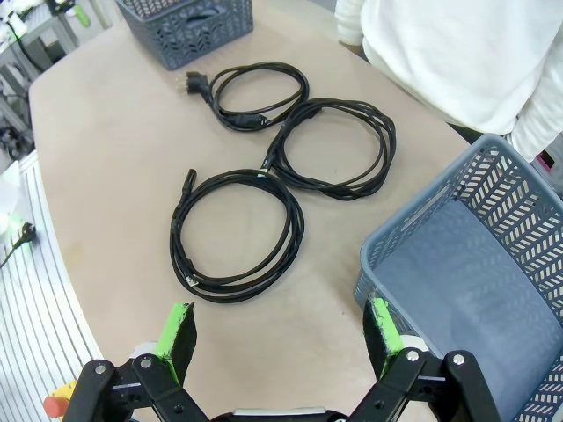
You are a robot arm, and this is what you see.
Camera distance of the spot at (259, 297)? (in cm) approx. 35.7 centimetres
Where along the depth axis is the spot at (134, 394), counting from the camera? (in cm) approx. 8.4 centimetres
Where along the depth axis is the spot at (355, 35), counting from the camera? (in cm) approx. 58.6 centimetres
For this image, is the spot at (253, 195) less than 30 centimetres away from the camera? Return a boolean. false
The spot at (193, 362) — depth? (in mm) approx. 330 millimetres
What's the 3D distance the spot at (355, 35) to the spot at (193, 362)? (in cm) approx. 66.5 centimetres
